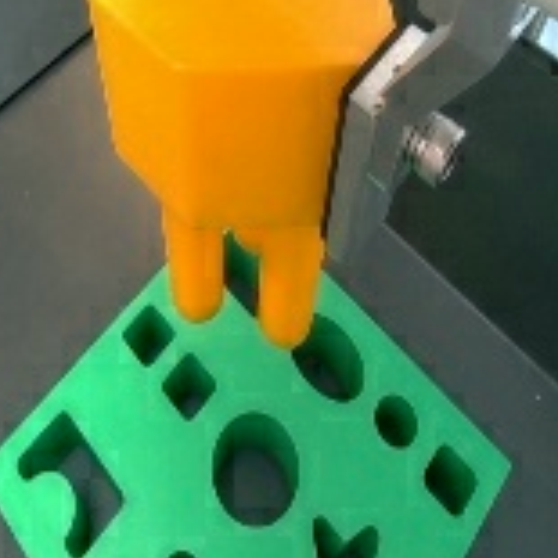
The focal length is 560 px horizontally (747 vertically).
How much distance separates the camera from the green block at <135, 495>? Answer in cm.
Close to 32.6 cm.

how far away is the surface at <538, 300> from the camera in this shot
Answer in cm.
I'd estimate 40.9 cm.

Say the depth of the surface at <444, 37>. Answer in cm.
The camera is 9.9 cm from the surface at <444, 37>.

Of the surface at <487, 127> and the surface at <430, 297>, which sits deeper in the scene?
I think the surface at <430, 297>.

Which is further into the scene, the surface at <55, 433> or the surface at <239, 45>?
Looks like the surface at <55, 433>.

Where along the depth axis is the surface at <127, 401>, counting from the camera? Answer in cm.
The camera is 34.7 cm from the surface at <127, 401>.

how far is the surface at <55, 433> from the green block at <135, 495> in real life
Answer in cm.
Straight line: 6.5 cm.

